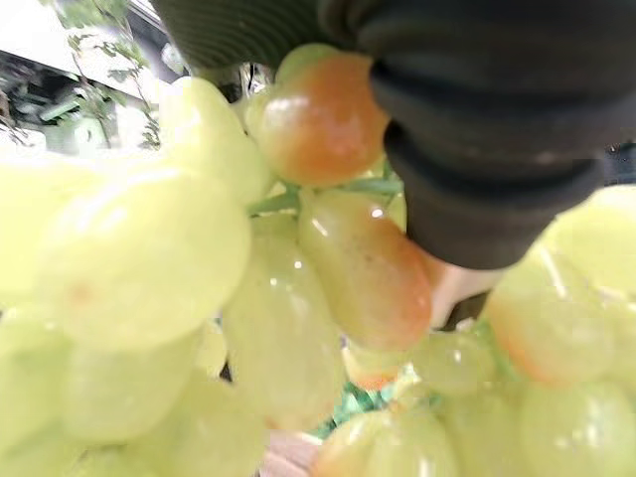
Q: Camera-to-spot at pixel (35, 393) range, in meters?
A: 0.064 m.
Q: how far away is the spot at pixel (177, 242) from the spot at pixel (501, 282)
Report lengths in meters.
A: 0.077 m.
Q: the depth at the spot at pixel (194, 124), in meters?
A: 0.083 m.
